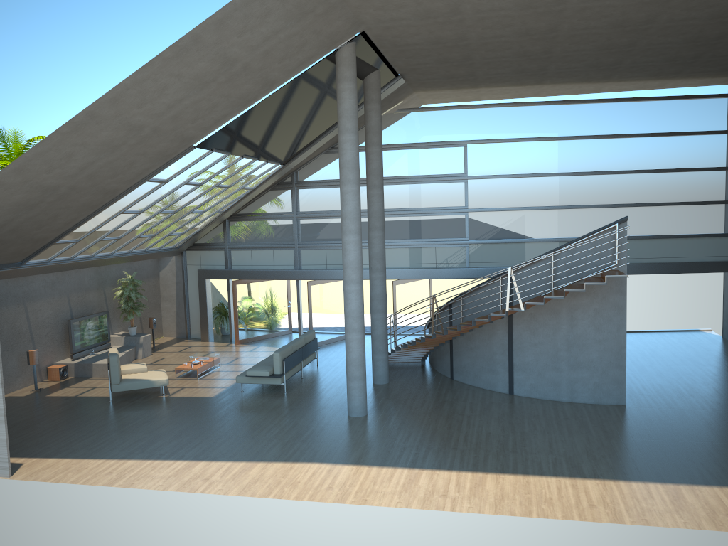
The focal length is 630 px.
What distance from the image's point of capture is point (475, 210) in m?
17.4

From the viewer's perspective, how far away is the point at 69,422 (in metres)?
12.2

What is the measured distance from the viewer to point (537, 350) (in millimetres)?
12670

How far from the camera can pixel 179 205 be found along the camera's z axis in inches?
606

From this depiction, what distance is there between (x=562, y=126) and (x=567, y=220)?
2543 mm

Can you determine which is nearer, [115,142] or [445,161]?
[115,142]

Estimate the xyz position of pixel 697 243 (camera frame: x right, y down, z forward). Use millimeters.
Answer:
(9080, -803, 17150)

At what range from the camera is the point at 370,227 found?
14.0 metres

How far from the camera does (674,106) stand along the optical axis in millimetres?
16887

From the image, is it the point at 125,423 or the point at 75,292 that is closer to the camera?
the point at 125,423

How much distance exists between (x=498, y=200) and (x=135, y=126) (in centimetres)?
1036

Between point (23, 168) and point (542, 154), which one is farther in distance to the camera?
point (542, 154)

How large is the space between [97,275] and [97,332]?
1.70 m

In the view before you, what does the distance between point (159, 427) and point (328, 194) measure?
8.77 m

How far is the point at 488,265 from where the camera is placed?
17564 mm

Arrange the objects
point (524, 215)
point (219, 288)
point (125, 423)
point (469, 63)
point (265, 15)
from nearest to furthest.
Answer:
point (265, 15)
point (125, 423)
point (469, 63)
point (524, 215)
point (219, 288)

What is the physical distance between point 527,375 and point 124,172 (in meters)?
8.78

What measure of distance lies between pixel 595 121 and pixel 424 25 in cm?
783

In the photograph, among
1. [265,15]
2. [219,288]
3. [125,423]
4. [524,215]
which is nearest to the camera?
[265,15]

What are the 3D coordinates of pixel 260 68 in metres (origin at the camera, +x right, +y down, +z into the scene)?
(-1.72, -3.40, 10.49)

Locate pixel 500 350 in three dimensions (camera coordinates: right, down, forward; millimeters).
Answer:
(2862, 1613, 13183)

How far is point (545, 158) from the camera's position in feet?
56.3

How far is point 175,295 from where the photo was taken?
20.6 meters
